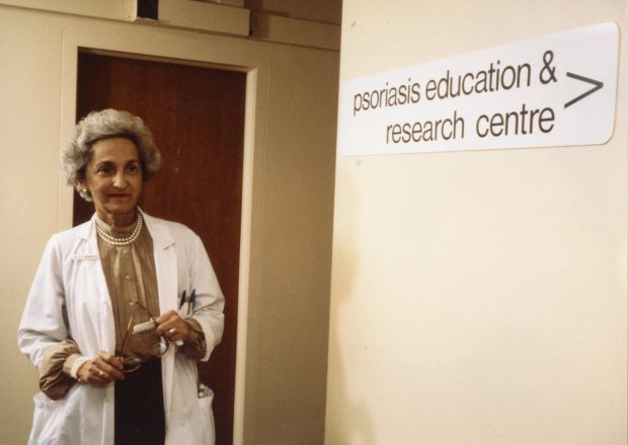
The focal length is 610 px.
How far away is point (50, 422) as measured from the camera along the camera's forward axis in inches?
78.4

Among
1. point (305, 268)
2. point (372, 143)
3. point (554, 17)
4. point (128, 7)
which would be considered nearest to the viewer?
point (554, 17)

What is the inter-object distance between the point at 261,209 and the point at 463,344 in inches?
83.6

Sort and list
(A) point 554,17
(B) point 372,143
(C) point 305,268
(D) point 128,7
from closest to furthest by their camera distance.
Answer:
(A) point 554,17
(B) point 372,143
(D) point 128,7
(C) point 305,268

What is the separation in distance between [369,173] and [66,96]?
1802 millimetres

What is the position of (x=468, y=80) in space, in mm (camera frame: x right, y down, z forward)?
(384, -352, 1505)

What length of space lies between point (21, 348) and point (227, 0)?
83.2 inches

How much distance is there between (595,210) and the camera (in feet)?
3.99

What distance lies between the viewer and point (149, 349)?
200 cm

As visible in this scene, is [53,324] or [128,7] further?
[128,7]

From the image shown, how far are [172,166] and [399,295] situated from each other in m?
1.98

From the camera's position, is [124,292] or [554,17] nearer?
[554,17]

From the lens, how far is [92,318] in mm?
1962

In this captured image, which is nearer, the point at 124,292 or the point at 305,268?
the point at 124,292

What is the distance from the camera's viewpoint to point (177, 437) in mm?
2037

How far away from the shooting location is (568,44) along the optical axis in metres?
1.26

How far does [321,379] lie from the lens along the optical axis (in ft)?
12.5

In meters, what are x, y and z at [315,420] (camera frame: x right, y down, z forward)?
(0.01, 1.23, 3.79)

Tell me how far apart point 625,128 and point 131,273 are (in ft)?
5.09

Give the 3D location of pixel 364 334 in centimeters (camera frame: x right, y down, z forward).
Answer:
(16, 35, 192)

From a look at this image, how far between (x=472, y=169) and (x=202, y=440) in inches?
51.8

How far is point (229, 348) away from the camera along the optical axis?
11.7ft

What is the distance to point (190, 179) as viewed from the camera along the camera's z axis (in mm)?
3422
